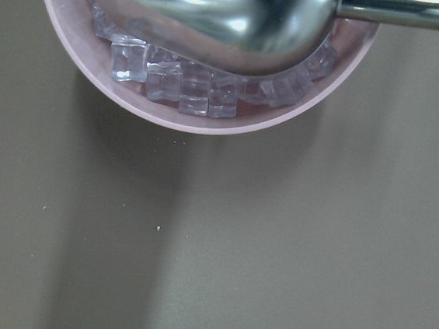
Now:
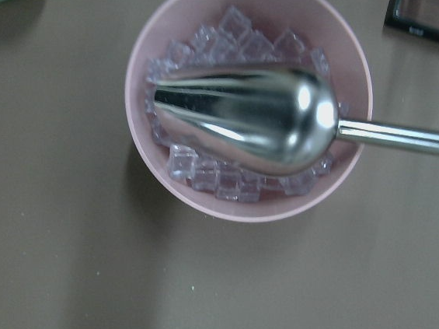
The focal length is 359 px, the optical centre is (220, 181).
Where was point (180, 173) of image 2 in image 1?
[128, 74]
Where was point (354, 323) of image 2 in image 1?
[358, 277]
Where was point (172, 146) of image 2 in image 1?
[115, 37]
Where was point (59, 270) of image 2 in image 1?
[2, 203]
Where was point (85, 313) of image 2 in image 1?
[34, 254]
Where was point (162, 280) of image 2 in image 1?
[122, 218]
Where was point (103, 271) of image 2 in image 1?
[53, 206]
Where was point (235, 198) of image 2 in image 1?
[204, 113]
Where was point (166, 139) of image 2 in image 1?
[109, 30]
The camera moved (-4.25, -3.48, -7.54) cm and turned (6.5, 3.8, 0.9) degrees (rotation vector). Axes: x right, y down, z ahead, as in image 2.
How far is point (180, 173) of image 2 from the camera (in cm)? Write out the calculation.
Same point in image 1: (128, 74)
Lens distortion: small
Corrected for the turn = (128, 74) rotated by (-6.5, -3.8, -0.9) degrees = (104, 117)
Shift in x = 104 - 180 = -76 px
Pixels from centre = 104 - 220 = -116 px
Depth = (focal length * move right - pixels from centre * move ahead) / shift = (359 * (-4.25) - (-116) * (-7.54)) / (-76) = (-1525.75 - 874.64) / (-76) = -2400.39 / (-76) = 31.6 cm
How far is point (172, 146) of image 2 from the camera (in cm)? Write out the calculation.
Same point in image 1: (115, 37)
Lens distortion: small
Corrected for the turn = (115, 37) rotated by (-6.5, -3.8, -0.9) degrees = (91, 82)
Shift in x = 91 - 172 = -81 px
Pixels from centre = 91 - 220 = -129 px
Depth = (focal length * move right - pixels from centre * move ahead) / shift = (359 * (-4.25) - (-129) * (-7.54)) / (-81) = (-1525.75 - 972.66) / (-81) = -2498.41 / (-81) = 30.8 cm
